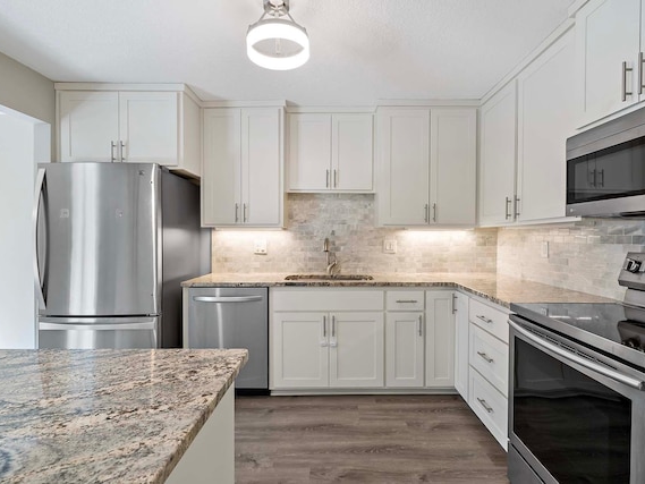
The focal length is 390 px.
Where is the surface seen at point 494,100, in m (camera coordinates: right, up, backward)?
(1.27, 1.05, -2.82)

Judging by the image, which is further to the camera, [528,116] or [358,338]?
[358,338]

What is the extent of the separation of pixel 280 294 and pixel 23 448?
231cm

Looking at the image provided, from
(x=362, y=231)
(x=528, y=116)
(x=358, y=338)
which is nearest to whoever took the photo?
(x=528, y=116)

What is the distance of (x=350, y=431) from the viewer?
2447 mm

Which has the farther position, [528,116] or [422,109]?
[422,109]

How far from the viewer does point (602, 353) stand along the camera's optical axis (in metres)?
1.24

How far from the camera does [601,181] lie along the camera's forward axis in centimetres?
154

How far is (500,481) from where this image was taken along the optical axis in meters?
1.94

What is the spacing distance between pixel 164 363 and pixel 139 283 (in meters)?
1.74

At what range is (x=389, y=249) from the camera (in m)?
3.49

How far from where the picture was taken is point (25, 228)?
3.32 m

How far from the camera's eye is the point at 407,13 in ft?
6.13

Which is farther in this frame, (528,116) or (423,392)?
(423,392)

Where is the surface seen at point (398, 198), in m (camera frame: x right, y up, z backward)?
(0.63, 0.36, -3.18)

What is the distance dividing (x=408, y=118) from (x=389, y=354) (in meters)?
1.89

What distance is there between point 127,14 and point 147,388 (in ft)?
6.21

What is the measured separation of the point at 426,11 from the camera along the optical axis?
186cm

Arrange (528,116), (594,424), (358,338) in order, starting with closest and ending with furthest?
(594,424) → (528,116) → (358,338)

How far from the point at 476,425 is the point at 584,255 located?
1.27 meters

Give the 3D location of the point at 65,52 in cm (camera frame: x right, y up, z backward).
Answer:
(-156, 115, -238)

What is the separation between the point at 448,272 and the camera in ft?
11.4

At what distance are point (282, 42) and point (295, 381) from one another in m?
2.32
